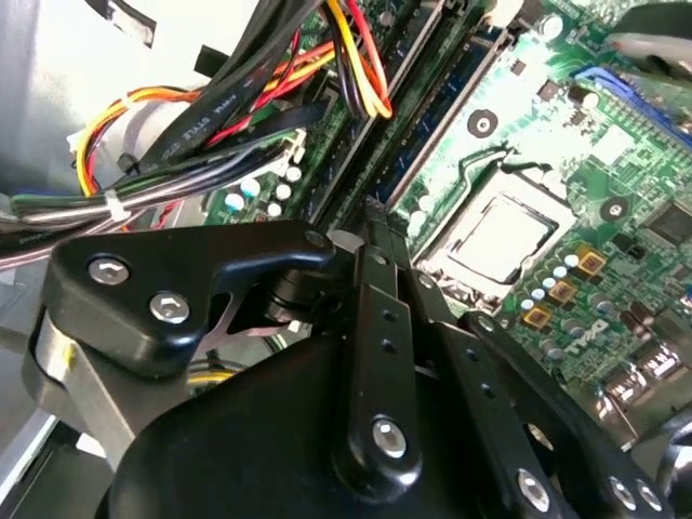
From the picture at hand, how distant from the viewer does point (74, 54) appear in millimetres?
172

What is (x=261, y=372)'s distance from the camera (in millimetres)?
72

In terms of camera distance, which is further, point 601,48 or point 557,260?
point 557,260

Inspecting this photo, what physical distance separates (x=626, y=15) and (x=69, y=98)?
208 millimetres

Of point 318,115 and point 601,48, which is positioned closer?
point 318,115

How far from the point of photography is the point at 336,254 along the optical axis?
0.121 m

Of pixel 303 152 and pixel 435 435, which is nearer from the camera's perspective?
pixel 435 435

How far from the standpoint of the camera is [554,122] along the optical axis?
0.166m

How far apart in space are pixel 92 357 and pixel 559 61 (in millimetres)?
171

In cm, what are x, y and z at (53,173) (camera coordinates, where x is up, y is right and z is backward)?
(3.9, -13.5, -19.8)

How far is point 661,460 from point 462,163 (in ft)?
0.514

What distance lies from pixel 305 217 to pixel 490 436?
115mm

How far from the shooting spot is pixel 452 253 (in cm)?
19.2

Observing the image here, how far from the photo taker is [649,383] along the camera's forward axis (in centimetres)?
23.4

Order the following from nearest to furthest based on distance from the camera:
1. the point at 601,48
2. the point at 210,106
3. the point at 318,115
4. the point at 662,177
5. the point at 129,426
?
the point at 129,426 < the point at 210,106 < the point at 318,115 < the point at 601,48 < the point at 662,177

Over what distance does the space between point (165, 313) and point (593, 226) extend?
0.188 metres

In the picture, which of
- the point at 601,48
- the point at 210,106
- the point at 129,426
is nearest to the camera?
the point at 129,426

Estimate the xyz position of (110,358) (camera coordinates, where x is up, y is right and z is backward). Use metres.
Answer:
(-0.016, -0.037, -0.068)

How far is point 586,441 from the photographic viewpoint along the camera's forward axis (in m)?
0.087

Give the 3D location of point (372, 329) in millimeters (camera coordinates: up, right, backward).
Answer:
(-14, 6, -85)

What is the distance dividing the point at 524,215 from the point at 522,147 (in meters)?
0.029

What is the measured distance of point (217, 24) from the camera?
0.110 m

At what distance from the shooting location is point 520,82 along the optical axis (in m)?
0.158
